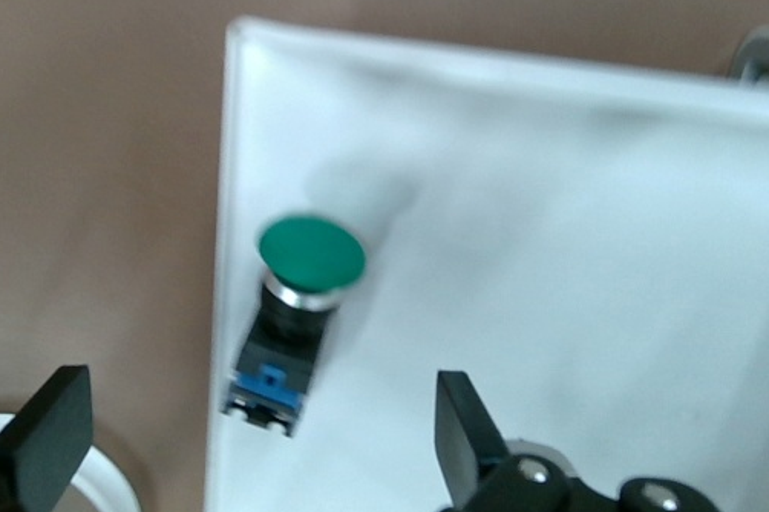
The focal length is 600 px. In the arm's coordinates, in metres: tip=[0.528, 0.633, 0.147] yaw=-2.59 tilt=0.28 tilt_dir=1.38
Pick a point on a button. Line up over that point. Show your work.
Button: pixel (299, 307)
Going straight down, the gripper lands at: (298, 302)
Error right in the picture ≈ 0.000 m
Error up in the picture ≈ -0.004 m
Picture right, in the arm's axes = (cos(yaw), sin(yaw)) = (cos(-2.59), sin(-2.59)) = (-0.852, -0.524)
Picture up, in the arm's axes = (-sin(yaw), cos(yaw)) = (0.524, -0.852)
Move = error right × picture right + error up × picture up = 0.000 × (-0.852, -0.524) + (-0.004) × (0.524, -0.852) = (-0.002, 0.003) m
Goal = tip + move = (0.528, 0.633) + (-0.002, 0.003) = (0.526, 0.636) m
Length of the move = √((-0.002)² + 0.003²) = 0.004 m
Lined up to begin with (within 0.02 m)? 0.004 < 0.02, so yes
